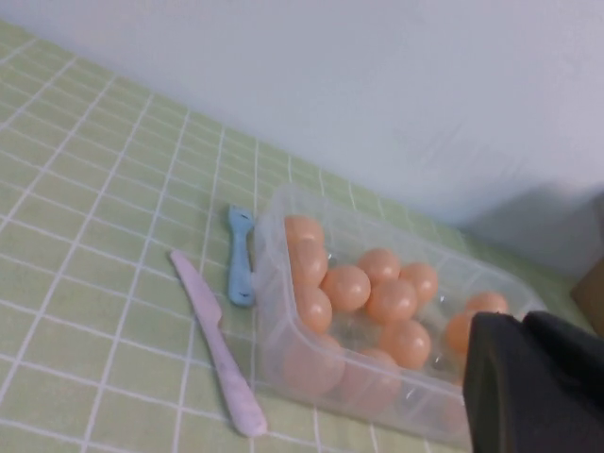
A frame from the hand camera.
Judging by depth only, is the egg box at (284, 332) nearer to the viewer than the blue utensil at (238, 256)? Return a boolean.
true
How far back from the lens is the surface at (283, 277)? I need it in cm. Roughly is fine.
Estimated at 39 cm.
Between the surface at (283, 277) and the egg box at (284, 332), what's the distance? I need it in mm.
Roughly 42 mm in a straight line.
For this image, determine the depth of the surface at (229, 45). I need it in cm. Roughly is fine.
Maybe 68 cm.
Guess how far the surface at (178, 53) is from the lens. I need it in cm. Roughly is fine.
Roughly 68 cm.
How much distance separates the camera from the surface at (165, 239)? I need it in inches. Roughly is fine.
The surface at (165, 239) sits about 19 in away.
